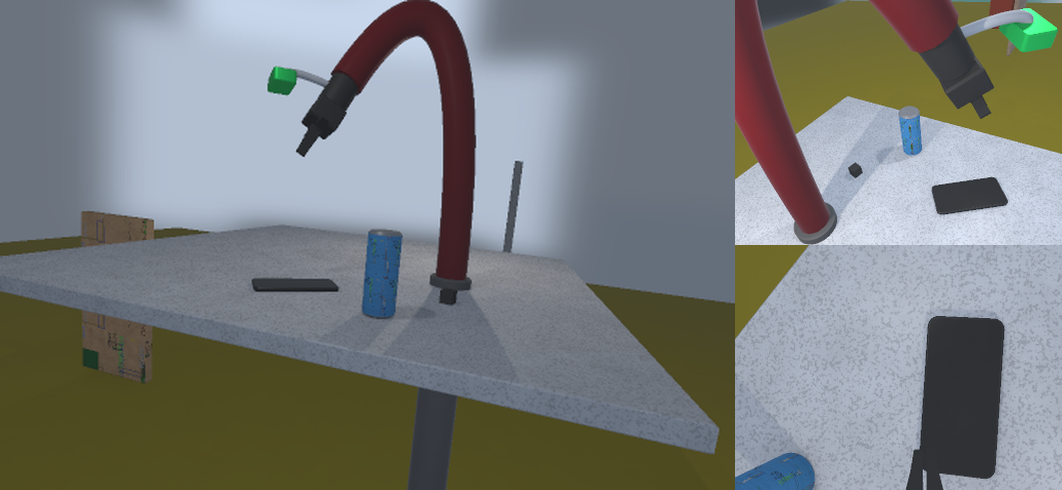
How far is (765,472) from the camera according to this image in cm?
33.8

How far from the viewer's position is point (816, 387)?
15.52 inches

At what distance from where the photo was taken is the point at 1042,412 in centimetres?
33.6

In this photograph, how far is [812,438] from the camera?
39.7 cm

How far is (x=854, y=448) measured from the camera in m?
0.385

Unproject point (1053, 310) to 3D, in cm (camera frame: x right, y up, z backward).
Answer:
(14.8, 5.5, -33.0)

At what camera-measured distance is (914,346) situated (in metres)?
0.365

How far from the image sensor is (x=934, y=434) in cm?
35.5

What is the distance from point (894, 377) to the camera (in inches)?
14.64

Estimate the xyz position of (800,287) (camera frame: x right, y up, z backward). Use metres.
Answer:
(-0.106, 0.087, -0.395)

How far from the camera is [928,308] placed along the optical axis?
360 mm
